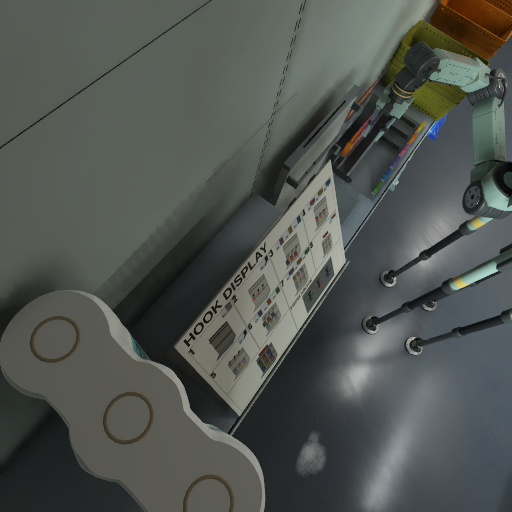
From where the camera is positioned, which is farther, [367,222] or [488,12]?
[367,222]

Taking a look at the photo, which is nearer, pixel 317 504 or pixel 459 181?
pixel 317 504

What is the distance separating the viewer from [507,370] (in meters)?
2.03

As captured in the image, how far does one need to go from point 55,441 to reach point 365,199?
3.693 feet

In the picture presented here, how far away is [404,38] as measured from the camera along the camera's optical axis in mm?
1385

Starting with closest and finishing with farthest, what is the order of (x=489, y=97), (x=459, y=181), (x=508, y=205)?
(x=508, y=205), (x=489, y=97), (x=459, y=181)

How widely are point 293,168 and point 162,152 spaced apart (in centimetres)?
49.5

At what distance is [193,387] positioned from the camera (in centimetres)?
74.5

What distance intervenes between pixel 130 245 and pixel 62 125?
25.9 centimetres

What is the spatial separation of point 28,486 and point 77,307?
1.621 ft

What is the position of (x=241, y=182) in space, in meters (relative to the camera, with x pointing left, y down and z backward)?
(0.031, -0.157, -0.805)

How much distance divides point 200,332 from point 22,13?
41.9 centimetres

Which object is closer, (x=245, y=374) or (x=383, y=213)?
(x=245, y=374)

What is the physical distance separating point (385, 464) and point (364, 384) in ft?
1.18

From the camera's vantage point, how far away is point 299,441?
5.696ft

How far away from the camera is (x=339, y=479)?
67.00 inches

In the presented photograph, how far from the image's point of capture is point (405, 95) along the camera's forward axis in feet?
3.45

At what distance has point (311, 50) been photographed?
0.66 metres

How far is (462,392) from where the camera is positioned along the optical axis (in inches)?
76.59

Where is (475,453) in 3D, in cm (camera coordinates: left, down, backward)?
(-107.2, 96.4, -183.9)

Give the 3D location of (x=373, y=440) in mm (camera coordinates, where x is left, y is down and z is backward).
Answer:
(-558, 876, -1788)

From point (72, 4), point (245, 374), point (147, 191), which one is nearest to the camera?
point (72, 4)

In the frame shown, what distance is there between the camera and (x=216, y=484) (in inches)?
12.81
